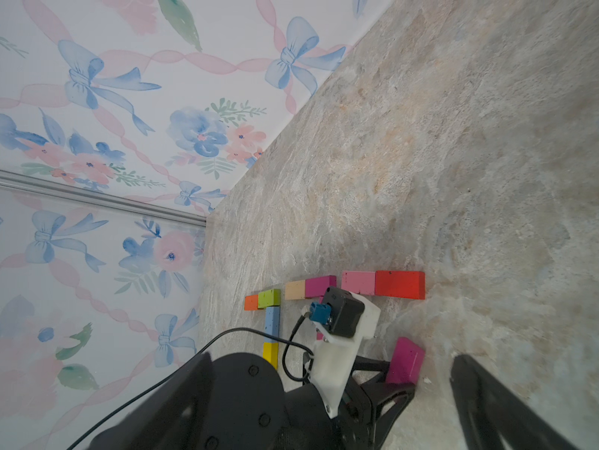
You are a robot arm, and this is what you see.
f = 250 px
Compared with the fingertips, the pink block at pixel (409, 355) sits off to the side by 3 inches to the right.
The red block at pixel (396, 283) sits 9 inches from the gripper's fingertips.
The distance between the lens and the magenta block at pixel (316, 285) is 16 inches.
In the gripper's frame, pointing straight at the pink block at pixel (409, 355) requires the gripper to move down.
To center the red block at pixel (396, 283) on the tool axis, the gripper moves 3 inches to the right and 4 inches down.
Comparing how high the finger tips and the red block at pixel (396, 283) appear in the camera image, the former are lower.
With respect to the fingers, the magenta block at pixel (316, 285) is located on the left.
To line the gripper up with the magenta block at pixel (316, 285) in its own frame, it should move 1 inch to the left and 7 inches down.
